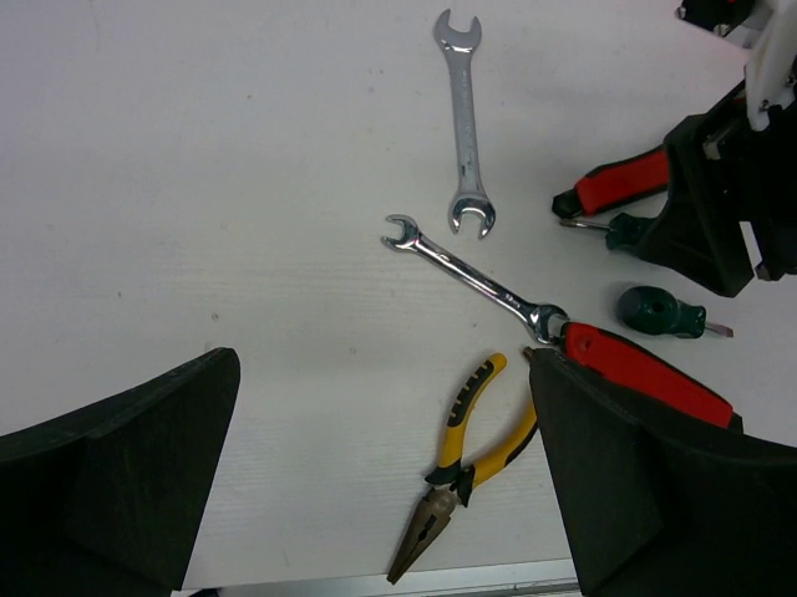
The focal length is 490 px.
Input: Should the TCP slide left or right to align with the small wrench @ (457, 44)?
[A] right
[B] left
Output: A
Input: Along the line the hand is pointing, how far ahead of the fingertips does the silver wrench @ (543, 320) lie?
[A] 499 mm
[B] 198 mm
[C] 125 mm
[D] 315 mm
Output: C
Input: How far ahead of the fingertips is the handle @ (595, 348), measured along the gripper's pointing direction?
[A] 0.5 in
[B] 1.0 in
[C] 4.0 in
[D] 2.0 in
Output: C
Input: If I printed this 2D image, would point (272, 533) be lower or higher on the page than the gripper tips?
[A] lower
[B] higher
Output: A
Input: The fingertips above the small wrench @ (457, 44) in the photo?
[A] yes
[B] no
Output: B
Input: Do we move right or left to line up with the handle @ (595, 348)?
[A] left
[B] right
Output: B
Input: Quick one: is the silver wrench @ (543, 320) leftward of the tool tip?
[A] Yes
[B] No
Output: B
